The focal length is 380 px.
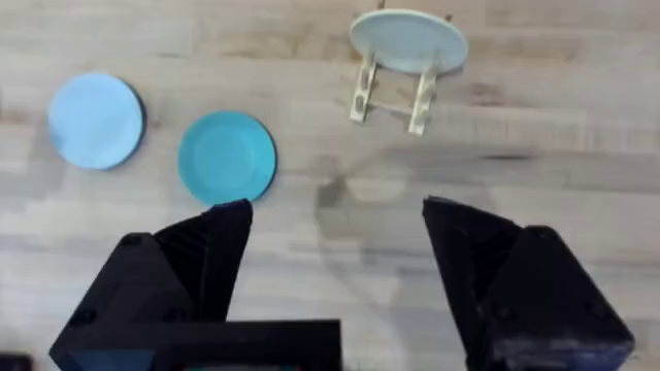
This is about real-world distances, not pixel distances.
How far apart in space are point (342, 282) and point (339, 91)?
8.76 inches

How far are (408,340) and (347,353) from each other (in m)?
0.074

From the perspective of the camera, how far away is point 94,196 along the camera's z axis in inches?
17.99

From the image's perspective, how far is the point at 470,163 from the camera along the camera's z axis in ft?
1.392

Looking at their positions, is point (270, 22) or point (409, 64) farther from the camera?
point (270, 22)

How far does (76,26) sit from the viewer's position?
45.7cm

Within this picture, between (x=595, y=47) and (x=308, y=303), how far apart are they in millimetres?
432

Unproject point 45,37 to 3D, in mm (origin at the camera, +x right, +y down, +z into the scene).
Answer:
(-352, -174, 460)

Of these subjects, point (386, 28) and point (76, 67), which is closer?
point (386, 28)

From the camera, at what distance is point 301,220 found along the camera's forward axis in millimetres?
440

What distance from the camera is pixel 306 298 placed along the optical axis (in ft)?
1.455

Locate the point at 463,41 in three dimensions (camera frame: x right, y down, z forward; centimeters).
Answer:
(11.3, -12.1, 33.0)

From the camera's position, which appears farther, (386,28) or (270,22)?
(270,22)

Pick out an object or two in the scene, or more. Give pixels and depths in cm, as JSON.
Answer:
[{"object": "cream-white plate", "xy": [407, 42], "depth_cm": 36.0}]

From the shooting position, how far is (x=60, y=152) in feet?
1.485

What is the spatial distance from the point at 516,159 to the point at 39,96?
0.569 metres

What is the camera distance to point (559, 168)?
41.7 centimetres

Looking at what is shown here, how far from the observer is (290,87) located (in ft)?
1.437
